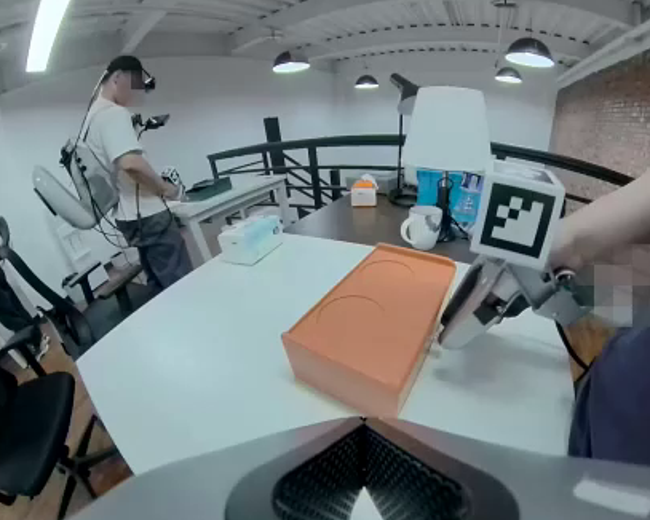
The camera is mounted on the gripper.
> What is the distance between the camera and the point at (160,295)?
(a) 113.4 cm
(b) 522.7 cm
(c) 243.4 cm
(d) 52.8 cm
d
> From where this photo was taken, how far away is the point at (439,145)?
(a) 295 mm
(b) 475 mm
b
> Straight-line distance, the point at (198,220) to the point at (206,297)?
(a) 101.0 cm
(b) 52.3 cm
a
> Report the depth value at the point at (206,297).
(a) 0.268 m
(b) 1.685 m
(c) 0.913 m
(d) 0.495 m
d
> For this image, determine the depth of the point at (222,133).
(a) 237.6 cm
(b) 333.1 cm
b
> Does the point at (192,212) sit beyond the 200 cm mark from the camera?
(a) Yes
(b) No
b
